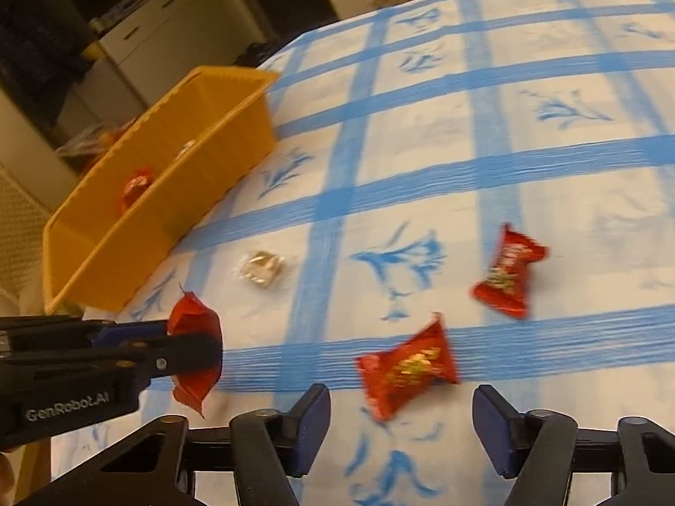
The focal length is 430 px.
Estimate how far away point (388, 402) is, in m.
0.19
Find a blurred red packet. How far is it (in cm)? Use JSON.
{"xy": [406, 368], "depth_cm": 18.7}
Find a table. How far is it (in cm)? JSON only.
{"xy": [632, 181], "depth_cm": 22.0}
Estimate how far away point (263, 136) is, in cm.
34.6
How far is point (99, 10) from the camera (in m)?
1.55
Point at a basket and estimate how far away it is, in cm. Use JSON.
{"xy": [171, 170], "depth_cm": 28.3}
